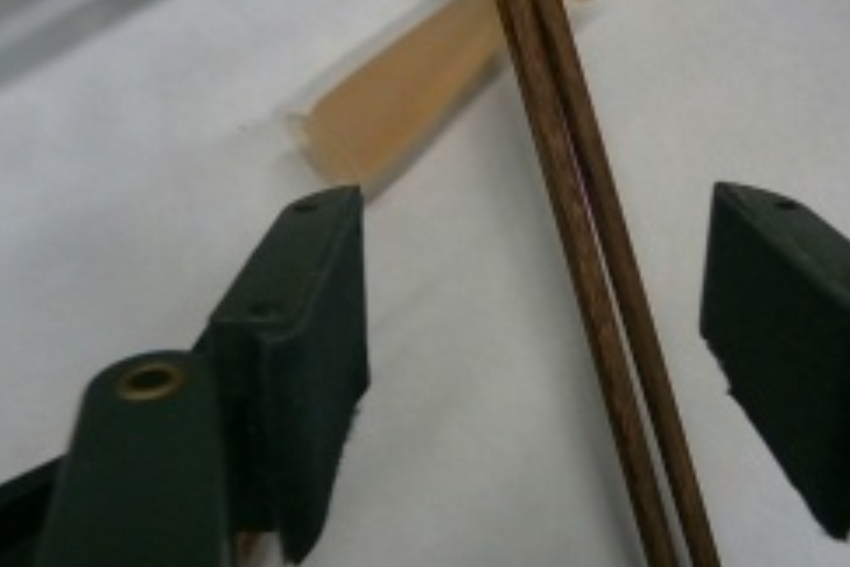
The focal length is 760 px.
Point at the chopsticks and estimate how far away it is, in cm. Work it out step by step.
Pixel: (575, 229)
Edges: (550, 197), (611, 181)
Size in pixels = √((611 − 550)² + (197 − 181)²) = 63 px
Real size ≈ 1.3 cm
Depth = focal length × real size ÷ size in pixels = 760 × 1.3 ÷ 63 = 15.7 cm
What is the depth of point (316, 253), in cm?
8.3
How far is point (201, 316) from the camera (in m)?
0.143
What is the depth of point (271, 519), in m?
0.071
